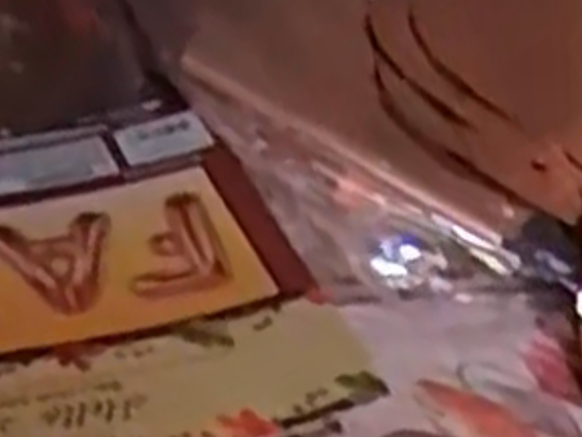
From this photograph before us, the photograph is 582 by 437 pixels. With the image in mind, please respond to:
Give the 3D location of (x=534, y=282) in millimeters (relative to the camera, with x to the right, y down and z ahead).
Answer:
(92, 24, 559)

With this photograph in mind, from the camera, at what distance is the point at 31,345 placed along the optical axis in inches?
17.32

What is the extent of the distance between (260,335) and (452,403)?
0.310ft

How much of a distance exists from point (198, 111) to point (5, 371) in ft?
0.48

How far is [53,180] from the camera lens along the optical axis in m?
0.51

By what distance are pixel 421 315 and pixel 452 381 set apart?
0.03m

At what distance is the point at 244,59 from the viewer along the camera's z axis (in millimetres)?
715

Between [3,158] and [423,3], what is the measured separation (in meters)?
0.22

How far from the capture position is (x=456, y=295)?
0.55 meters

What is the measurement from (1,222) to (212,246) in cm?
7.0

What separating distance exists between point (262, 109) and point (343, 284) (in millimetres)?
73

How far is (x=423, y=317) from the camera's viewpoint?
1.780 feet

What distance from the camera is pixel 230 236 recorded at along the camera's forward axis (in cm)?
49.6

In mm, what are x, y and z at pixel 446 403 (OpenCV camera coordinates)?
(54, 64, 514)

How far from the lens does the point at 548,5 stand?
69.7cm

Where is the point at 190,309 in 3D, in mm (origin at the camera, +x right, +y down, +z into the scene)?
(-31, 28, 461)

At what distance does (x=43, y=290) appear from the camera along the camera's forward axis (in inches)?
17.98

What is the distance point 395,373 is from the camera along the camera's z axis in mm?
517
